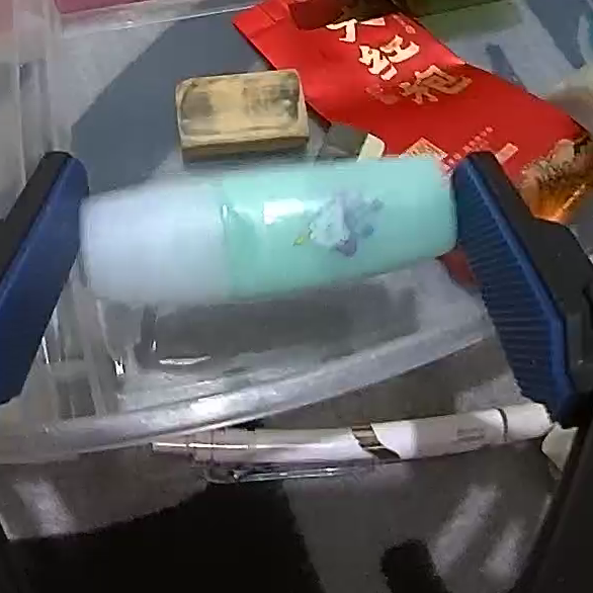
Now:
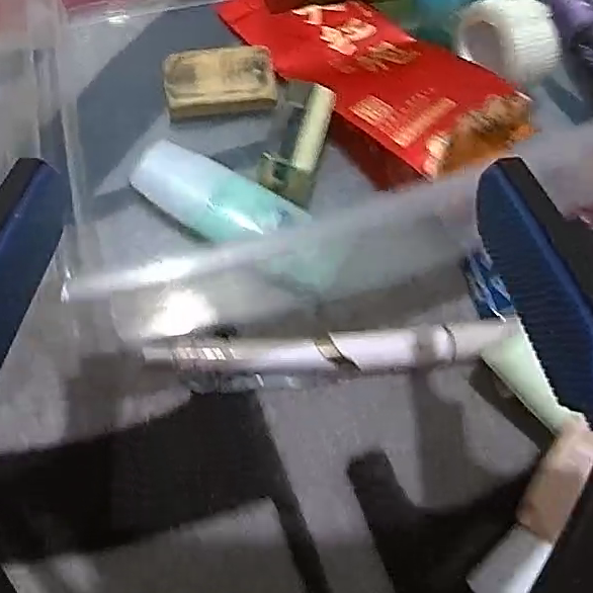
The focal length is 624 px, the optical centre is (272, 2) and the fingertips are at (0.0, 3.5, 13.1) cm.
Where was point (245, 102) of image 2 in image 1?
[272, 140]
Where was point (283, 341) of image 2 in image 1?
[317, 432]
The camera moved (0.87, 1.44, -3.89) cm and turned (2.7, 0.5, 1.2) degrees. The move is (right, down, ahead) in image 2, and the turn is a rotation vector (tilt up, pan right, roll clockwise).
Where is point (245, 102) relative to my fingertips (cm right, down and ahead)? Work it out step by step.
Same point in image 1: (272, 140)
Lens distortion: small
With the camera's turn undone = (272, 140) rotated by (-2.7, -0.5, -1.2) degrees = (270, 171)
Shift in y = 171 - 102 = 69 px
Pixels from centre = 171 - 2 = 169 px
Depth = (focal length * move down - pixels from centre * move ahead) / shift = (624 * 1.44 - 169 * (-3.89)) / 69 = (898.56 - (-657.41)) / 69 = 1555.97 / 69 = 22.6 cm
Right of the camera = (x - centre x) * depth / focal length = (245 - 272) * 22.6 / 624 = -1.0 cm
Down from the camera = (y - centre y) * depth / focal length = (102 - 2) * 22.6 / 624 = 3.6 cm
From the fingertips = (right, down, depth) - fingertips = (-1.0, 3.6, 22.6) - (0.0, 3.5, 13.1) = (-1.0, 0.1, 9.5) cm
Between the fingers? no
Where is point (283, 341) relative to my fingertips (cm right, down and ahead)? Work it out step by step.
Same point in image 1: (317, 432)
Lens distortion: too large to triangulate
Depth by eye: about 16.4 cm
Right of the camera: about 0.3 cm
Down from the camera: about 10.0 cm
From the fingertips = (right, down, depth) - fingertips = (0.3, 10.0, 16.4) - (0.0, 3.5, 13.1) = (0.3, 6.5, 3.3) cm
Between the fingers? no
